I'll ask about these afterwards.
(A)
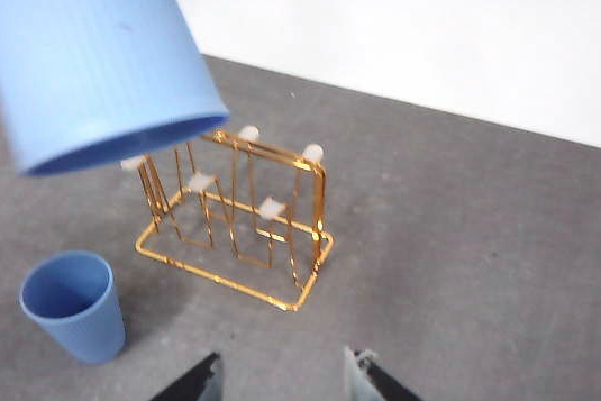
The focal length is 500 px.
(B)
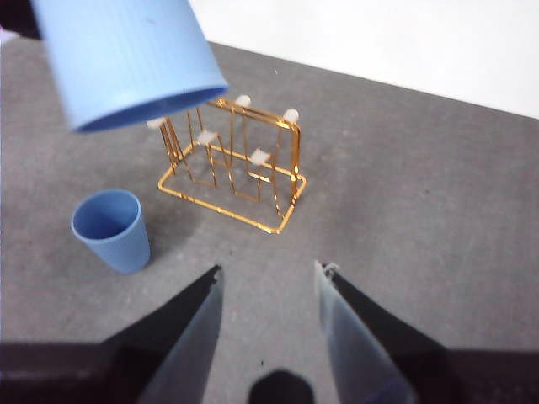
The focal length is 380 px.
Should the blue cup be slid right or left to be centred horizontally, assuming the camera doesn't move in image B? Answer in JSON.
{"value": "right"}
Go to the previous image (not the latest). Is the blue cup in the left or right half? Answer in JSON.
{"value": "left"}
